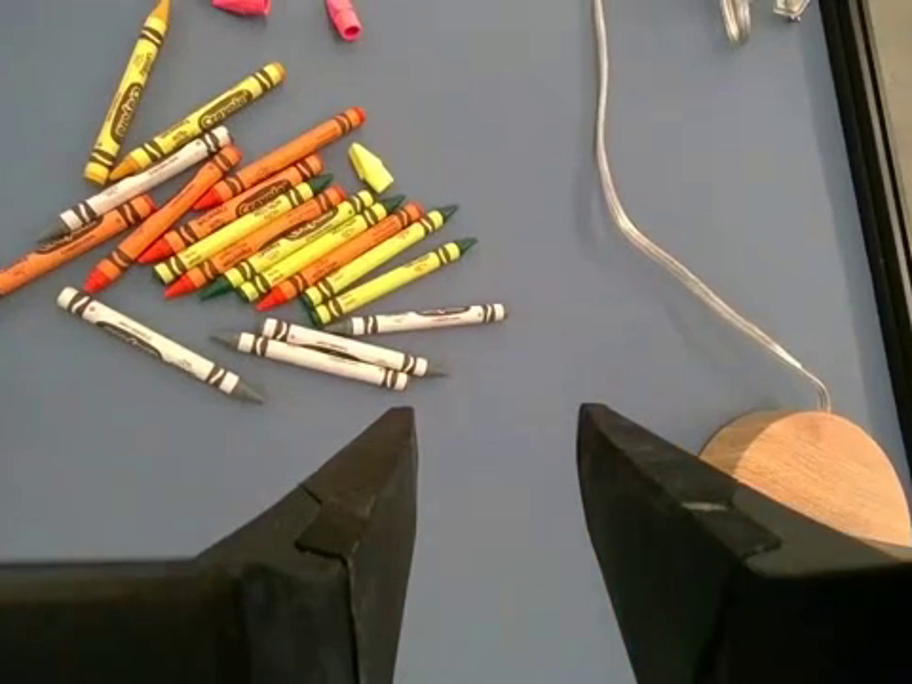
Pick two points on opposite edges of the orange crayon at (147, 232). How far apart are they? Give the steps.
Actual span ≈ 8.8 cm
Edge pixels: (86, 291), (236, 149)
Span in the image = √((236 − 86)² + (291 − 149)²) = 207 px
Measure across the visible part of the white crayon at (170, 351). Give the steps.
Actual span ≈ 8.8 cm
Edge pixels: (62, 295), (260, 398)
Span in the image = √((260 − 62)² + (398 − 295)²) = 223 px
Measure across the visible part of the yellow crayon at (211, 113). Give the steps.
Actual span ≈ 9.3 cm
Edge pixels: (110, 178), (283, 68)
Span in the image = √((283 − 110)² + (178 − 68)²) = 205 px
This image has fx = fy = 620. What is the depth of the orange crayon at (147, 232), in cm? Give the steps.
Depth = focal length × actual span / span in the image = 620 × 8.8 / 207 = 26.4 cm
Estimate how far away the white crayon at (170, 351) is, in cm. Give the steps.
Depth = focal length × actual span / span in the image = 620 × 8.8 / 223 = 24.5 cm
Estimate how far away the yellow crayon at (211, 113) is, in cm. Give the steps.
Depth = focal length × actual span / span in the image = 620 × 9.3 / 205 = 28.1 cm
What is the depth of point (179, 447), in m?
0.26
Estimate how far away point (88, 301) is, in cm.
25.0
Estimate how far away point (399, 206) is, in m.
0.30
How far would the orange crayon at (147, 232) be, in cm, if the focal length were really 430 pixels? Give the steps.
Depth = focal length × actual span / span in the image = 430 × 8.8 / 207 = 18.3 cm
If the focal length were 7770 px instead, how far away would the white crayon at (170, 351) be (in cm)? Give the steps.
Depth = focal length × actual span / span in the image = 7770 × 8.8 / 223 = 306.6 cm
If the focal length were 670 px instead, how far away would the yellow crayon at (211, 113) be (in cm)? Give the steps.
Depth = focal length × actual span / span in the image = 670 × 9.3 / 205 = 30.4 cm
